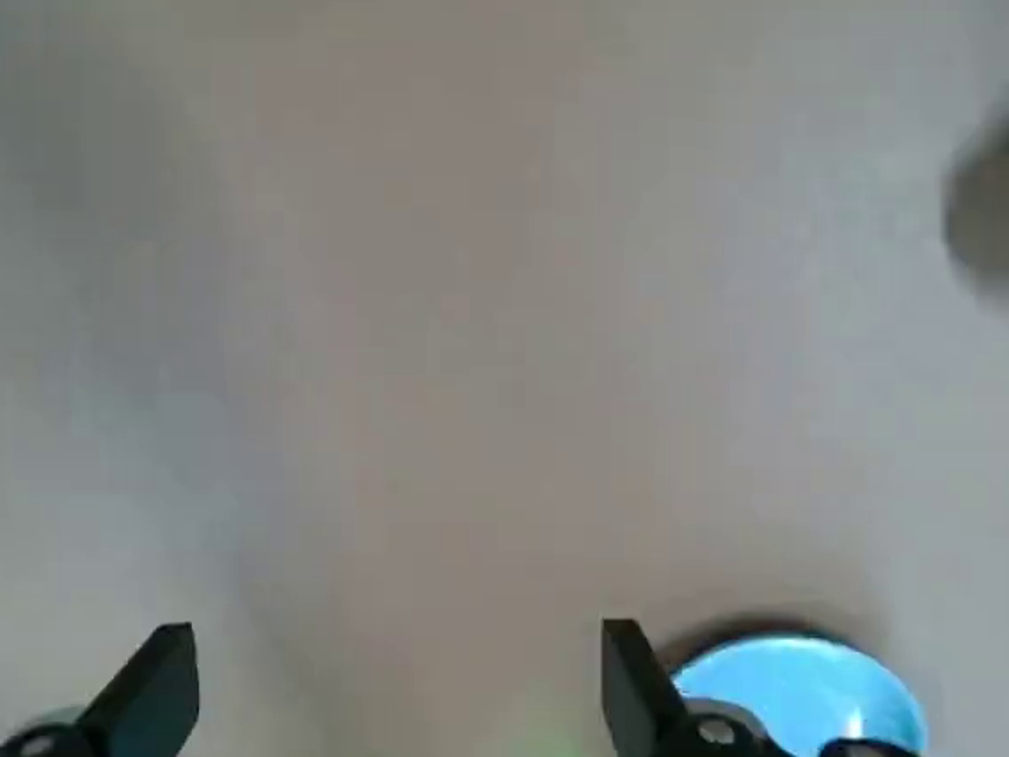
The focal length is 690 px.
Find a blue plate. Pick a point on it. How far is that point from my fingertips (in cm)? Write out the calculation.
Where the fingertips would meet: pixel (405, 624), depth ≈ 15.6 cm
Blue plate: pixel (814, 690), depth ≈ 51.4 cm
Ahead = object depth − fingertip depth = 51.4 − 15.6 = 35.8 cm
Right of the fingertips ≈ 28.9 cm
Down from the fingertips ≈ 17.7 cm
Total distance = √(ahead² + right² + down²) = √(35.8² + 28.9² + 17.7²) = 49.3 cm
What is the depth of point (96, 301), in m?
0.500
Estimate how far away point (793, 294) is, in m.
0.430
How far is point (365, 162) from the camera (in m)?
0.443
